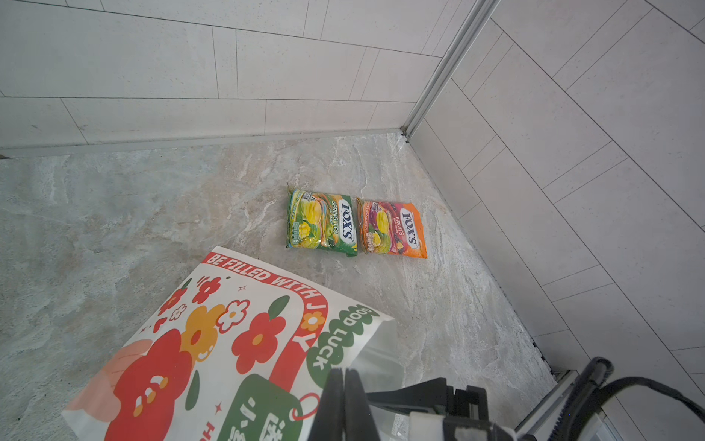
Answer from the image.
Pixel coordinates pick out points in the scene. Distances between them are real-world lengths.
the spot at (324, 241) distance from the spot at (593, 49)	58.2 cm
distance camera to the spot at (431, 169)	81.3 cm
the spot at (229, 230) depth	45.4 cm
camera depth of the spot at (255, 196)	50.9 cm
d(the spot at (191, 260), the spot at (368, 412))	43.3 cm
